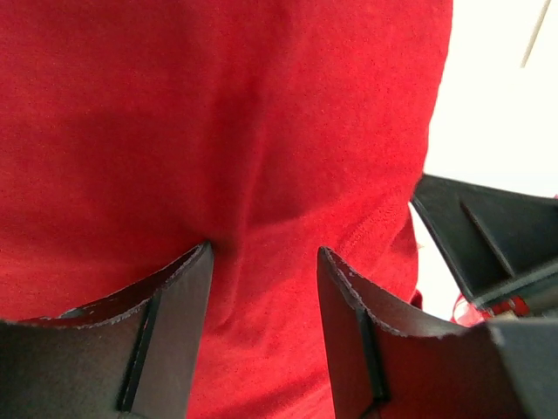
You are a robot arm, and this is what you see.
Operator: Which has the lower depth value, the surface at (x=103, y=396) or the surface at (x=275, y=314)?
Robot: The surface at (x=103, y=396)
Operator: From the camera's point of view, is the surface at (x=214, y=287) or the surface at (x=356, y=312) farther away?
Robot: The surface at (x=214, y=287)
Operator: Tell me how far into the scene the surface at (x=270, y=191) sits, measured from the camera. Give it in cm.
Robot: Approximately 15.4 cm
Operator: Any idea how far the surface at (x=275, y=314) is from the surface at (x=103, y=396)? Give it in cm.
Robot: Approximately 13.6 cm
Operator: Give the 3D distance separating the surface at (x=356, y=312) and the surface at (x=362, y=82). Give it in cm.
Robot: Approximately 11.1 cm
Operator: Could you estimate how far the surface at (x=362, y=82) is from the camera? Give it in cm.
Robot: Approximately 15.2 cm
